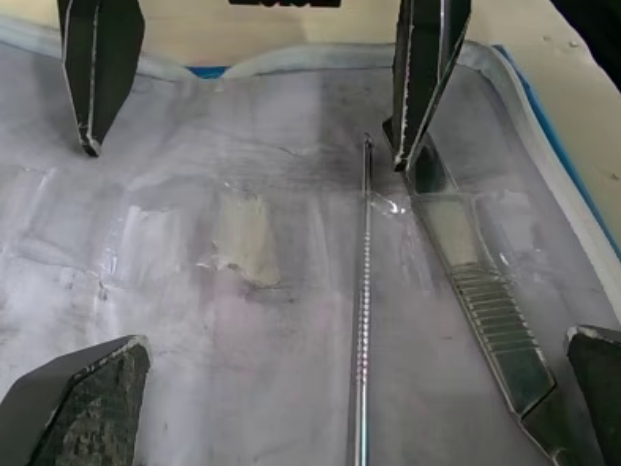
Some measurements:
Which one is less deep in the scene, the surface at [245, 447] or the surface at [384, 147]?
surface at [245, 447]

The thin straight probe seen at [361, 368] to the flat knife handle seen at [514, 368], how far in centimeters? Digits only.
2.5

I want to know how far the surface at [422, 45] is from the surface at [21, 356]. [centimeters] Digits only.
10.1

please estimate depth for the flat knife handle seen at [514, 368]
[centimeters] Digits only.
10.1

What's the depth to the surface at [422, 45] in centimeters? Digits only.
13.9

